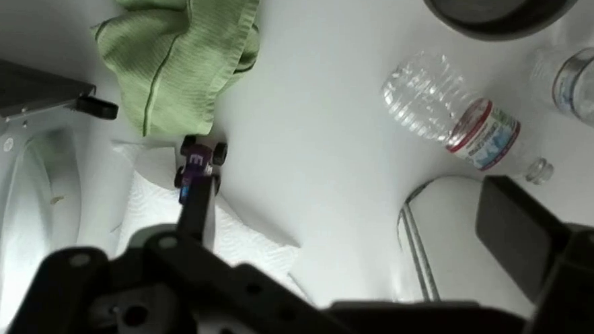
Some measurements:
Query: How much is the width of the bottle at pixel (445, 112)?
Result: It's about 7 cm across.
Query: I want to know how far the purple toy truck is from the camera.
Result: Approximately 56 cm.
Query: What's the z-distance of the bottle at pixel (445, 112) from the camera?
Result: Maybe 54 cm.
